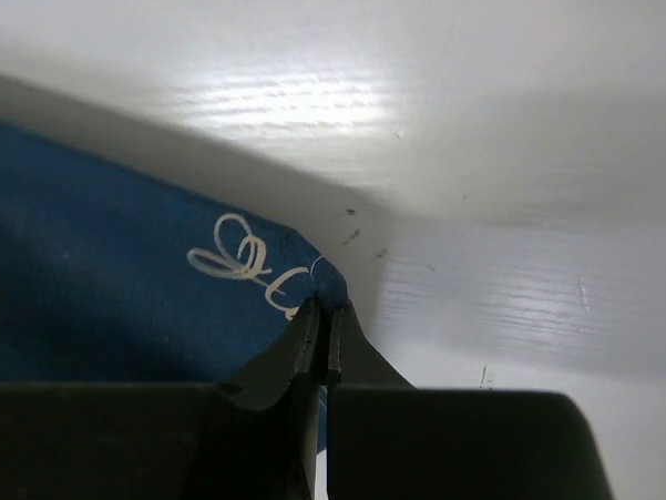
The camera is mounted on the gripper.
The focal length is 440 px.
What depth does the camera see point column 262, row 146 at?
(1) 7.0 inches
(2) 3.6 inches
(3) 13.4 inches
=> (1)
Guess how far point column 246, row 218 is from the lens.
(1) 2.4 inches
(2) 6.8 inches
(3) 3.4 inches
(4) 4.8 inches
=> (2)
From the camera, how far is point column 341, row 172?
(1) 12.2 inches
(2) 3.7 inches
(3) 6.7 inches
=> (3)
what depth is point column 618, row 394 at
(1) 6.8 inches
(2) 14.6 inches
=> (1)
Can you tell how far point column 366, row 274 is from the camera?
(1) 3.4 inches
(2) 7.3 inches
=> (2)
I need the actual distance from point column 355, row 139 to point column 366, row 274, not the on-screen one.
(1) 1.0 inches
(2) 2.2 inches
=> (2)
